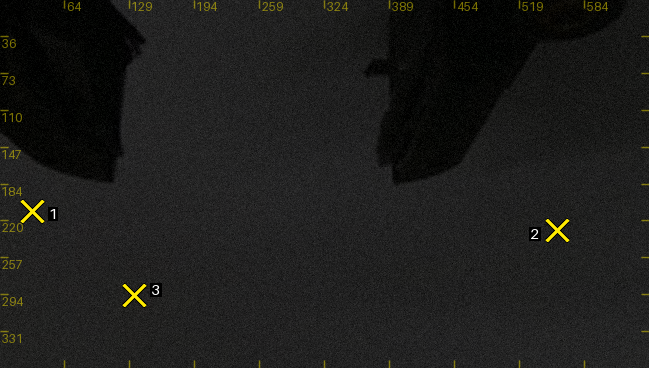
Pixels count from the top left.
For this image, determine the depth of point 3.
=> Roughly 215 mm
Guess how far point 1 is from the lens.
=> Roughly 225 mm
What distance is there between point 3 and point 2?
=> Roughly 135 mm
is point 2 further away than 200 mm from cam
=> Nope
